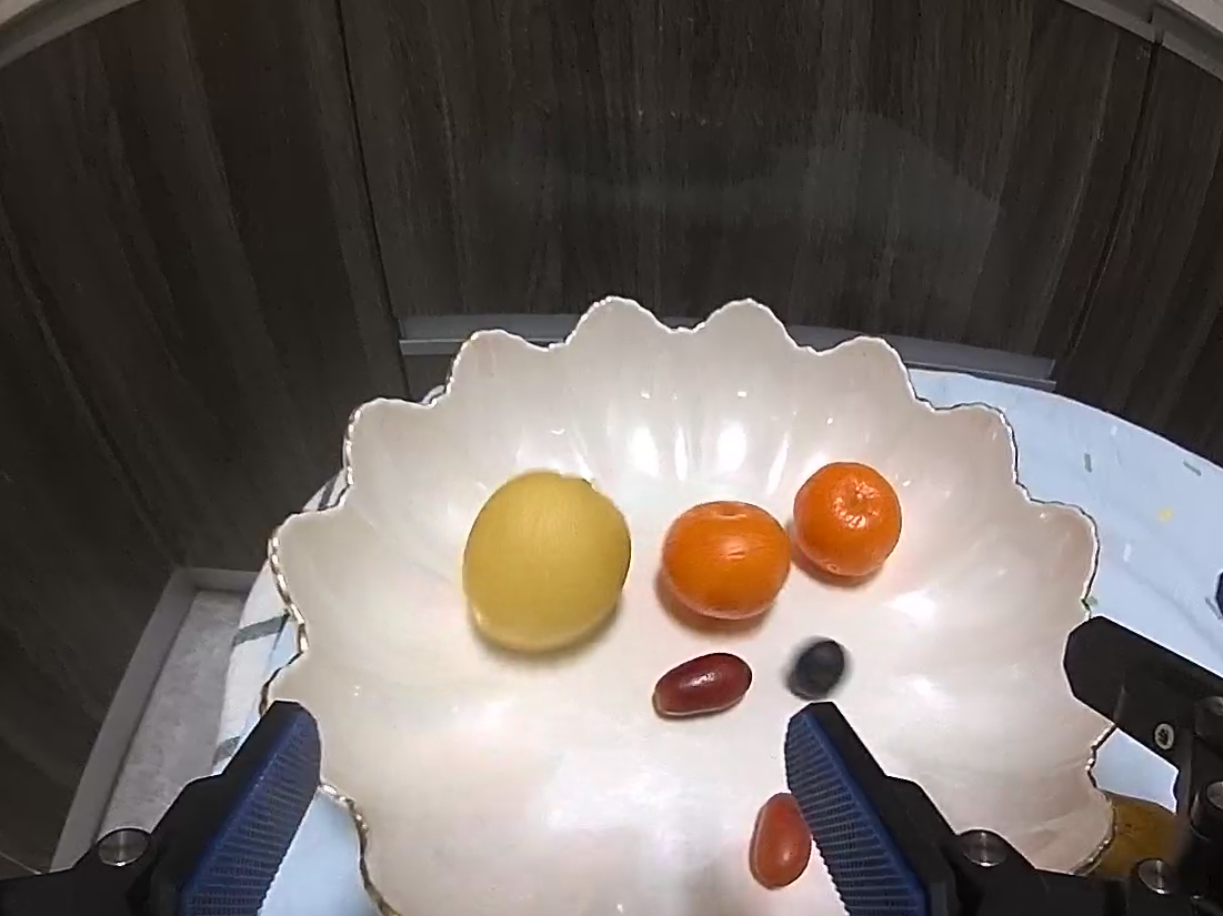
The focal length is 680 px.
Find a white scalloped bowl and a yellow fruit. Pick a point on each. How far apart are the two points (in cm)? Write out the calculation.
White scalloped bowl: pixel (544, 827), depth ≈ 19.7 cm
Yellow fruit: pixel (544, 566), depth ≈ 20.9 cm
Offset in the image plane ≈ 8.1 cm
Depth offset = 20.9 − 19.7 = 1.2 cm
Straight-line distance = √(offset in the image plane² + depth offset²) = √(8.1² + 1.2²) = 8.2 cm
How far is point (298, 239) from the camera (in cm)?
47.0
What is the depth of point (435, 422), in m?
0.26
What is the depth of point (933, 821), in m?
0.07
